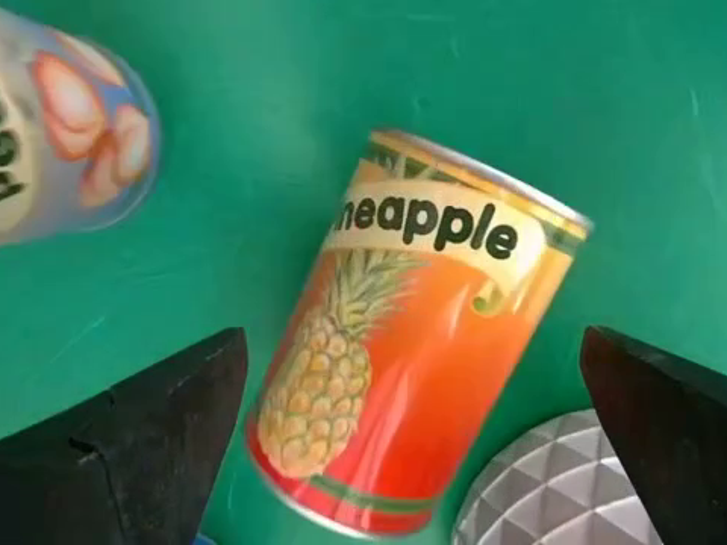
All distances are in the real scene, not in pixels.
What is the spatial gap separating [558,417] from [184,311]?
0.150m

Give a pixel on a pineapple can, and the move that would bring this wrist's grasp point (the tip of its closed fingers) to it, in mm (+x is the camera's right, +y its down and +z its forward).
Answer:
(414, 364), offset (-3, 2, -4)

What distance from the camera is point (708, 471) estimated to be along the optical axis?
71 millimetres

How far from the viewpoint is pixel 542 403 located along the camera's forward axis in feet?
0.621

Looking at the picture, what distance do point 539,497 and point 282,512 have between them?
0.340 ft

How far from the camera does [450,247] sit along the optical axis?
10.0 cm

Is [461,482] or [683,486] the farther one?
[461,482]

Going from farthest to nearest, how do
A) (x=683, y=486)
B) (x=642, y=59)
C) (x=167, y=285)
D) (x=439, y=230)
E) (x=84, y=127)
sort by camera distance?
(x=167, y=285)
(x=642, y=59)
(x=84, y=127)
(x=439, y=230)
(x=683, y=486)

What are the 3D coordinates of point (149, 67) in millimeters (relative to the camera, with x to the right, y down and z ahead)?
(-76, -73, 175)

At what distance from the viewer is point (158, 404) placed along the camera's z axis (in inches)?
2.85

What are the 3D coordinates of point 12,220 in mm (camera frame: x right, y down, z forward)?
(-77, -11, 109)

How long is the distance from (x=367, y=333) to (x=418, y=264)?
0.019 m

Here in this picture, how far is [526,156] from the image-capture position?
17.2 cm

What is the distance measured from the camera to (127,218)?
0.611 feet

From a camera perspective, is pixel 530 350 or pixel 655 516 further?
pixel 530 350

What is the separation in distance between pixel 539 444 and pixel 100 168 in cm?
16.9

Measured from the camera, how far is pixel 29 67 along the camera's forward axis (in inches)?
4.35

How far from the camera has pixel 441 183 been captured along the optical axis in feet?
0.327
